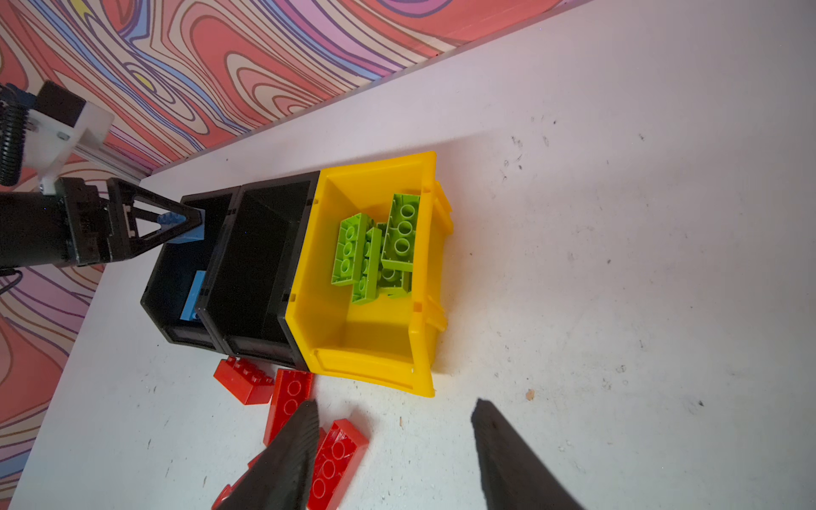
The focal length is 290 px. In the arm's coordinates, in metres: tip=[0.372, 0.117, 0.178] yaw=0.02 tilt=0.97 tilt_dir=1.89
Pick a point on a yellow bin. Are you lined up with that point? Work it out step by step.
Yellow bin: pixel (375, 358)
Spot straight below the gripper: (479, 410)
Offset right in the image ≈ -0.073 m
Offset up in the image ≈ 0.035 m
Image right, in the arm's axes = (cos(yaw), sin(yaw)) = (cos(0.02), sin(0.02)) = (1.000, 0.020)
Image up, in the arm's axes = (-sin(yaw), cos(yaw)) = (-0.020, 1.000)
Move = offset right × image right + offset up × image up = -0.073 × (1.000, 0.020) + 0.035 × (-0.020, 1.000) = (-0.074, 0.034) m
Target = tip + move = (0.372, 0.117) + (-0.074, 0.034) = (0.298, 0.151) m
Length of the move = √((-0.074)² + 0.034²) = 0.081 m
Lined up (within 0.02 m)? 0.081 ≥ 0.02, so no
